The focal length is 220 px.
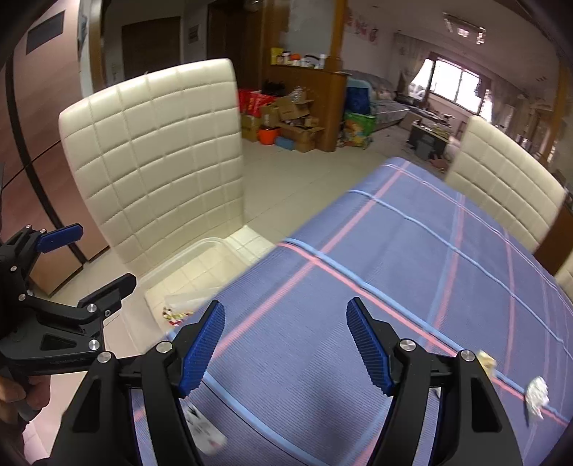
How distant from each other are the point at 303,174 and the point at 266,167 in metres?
0.344

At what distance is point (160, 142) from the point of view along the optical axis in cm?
38.1

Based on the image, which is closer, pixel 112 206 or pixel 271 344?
pixel 271 344

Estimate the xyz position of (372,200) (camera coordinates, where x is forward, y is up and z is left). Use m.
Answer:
(0.343, 0.054, -0.140)

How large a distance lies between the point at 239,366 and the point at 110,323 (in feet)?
3.743

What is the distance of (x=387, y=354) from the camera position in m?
0.068

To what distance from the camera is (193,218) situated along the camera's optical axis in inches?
21.53

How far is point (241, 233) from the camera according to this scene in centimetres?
70.6

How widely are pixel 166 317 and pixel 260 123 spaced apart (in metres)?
2.264

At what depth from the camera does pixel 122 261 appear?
42.0 centimetres

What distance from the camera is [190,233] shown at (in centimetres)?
56.2

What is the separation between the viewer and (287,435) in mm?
121

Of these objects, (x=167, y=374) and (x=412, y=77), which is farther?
(x=412, y=77)

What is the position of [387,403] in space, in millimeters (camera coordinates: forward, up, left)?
(139, -148, -90)

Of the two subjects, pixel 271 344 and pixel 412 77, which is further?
pixel 412 77

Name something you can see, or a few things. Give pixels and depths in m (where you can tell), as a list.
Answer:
- crumpled white scrap [536,394]
- white card [205,430]
- purple plaid tablecloth [412,259]: 0.260 m
- gold wrapper [486,360]

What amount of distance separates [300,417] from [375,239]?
22.8cm

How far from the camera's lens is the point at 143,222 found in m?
0.428
